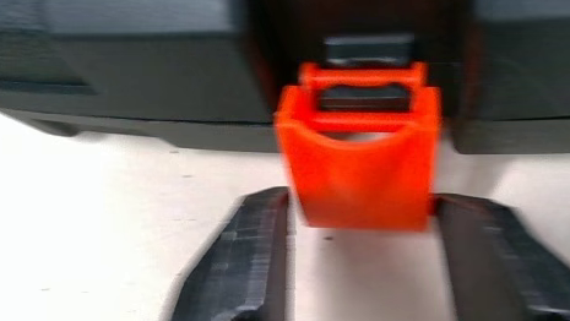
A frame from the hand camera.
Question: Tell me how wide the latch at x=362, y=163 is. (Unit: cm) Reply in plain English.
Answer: Somewhere near 2.9 centimetres.

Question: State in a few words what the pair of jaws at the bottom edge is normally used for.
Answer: Gripping objects

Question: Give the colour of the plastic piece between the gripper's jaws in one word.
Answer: Orange

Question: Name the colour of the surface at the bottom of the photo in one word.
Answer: White

